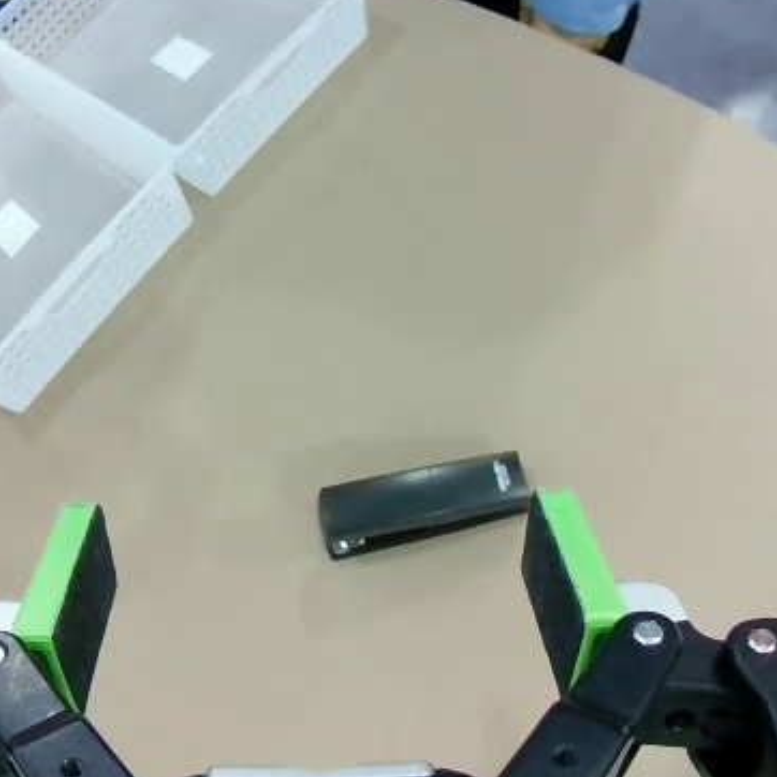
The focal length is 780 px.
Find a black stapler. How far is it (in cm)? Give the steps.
Location: (426, 501)
Edges: (320, 527), (524, 476)
Size in pixels = sqrt((524 - 320)**2 + (527 - 476)**2) = 210 px
Real size ~ 11.4 cm
Distance = focal length * real size / size in pixels = 780 * 11.4 / 210 = 42.3 cm
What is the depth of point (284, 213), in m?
0.557
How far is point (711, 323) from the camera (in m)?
0.445
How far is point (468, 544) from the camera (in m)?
0.425
